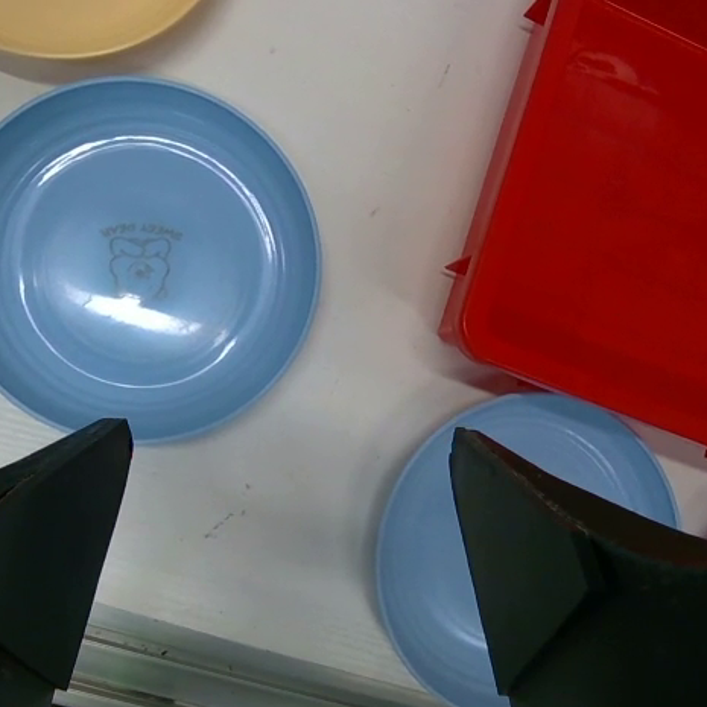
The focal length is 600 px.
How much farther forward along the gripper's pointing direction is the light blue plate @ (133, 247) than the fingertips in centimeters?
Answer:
18.7 cm
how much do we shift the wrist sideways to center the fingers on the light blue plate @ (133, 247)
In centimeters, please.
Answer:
9.7 cm to the left
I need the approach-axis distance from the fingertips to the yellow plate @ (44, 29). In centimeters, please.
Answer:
27.2 cm
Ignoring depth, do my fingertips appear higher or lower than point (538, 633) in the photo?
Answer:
higher
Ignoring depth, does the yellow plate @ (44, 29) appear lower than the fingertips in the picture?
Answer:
no
